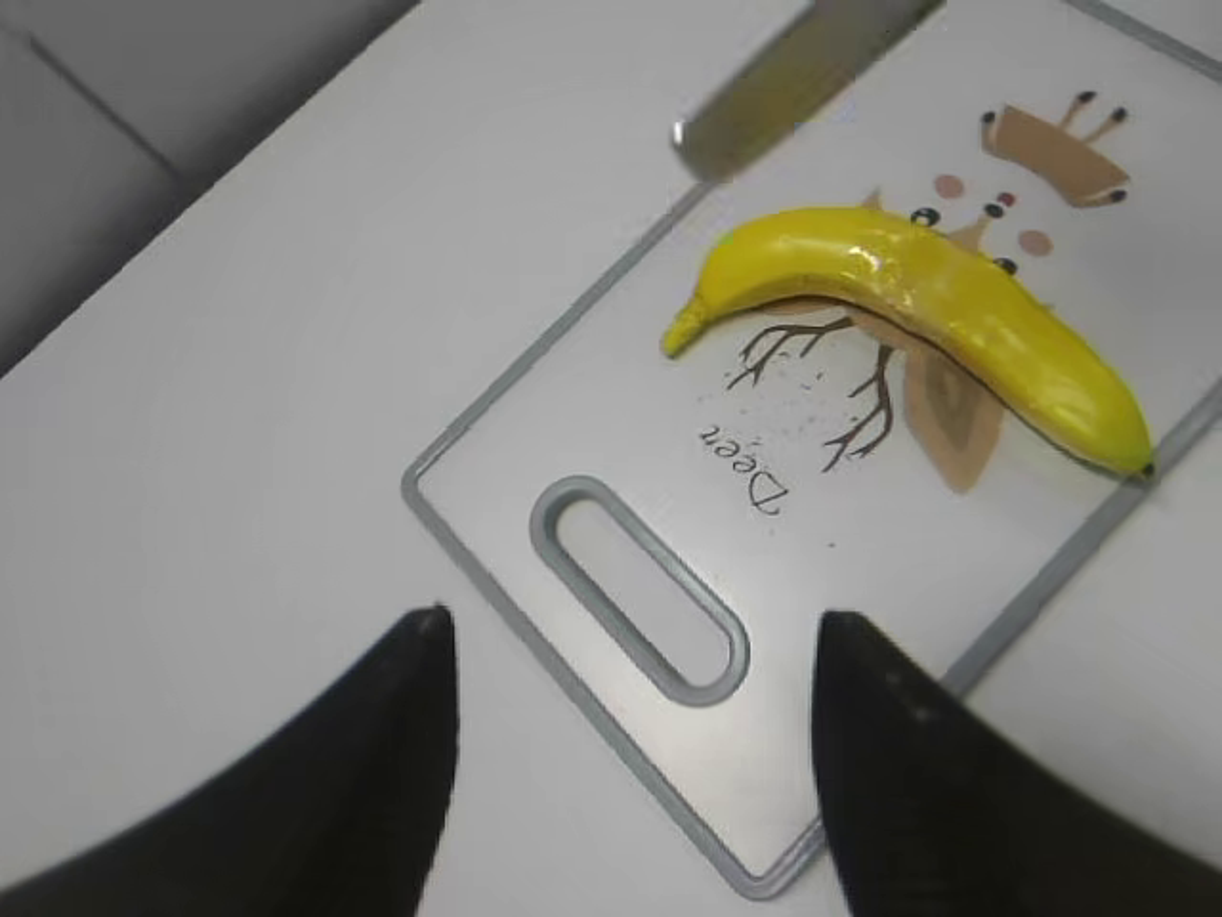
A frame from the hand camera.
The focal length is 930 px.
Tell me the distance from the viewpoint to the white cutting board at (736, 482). 15.0 inches
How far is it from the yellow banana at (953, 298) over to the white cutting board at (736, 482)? 4.3 inches
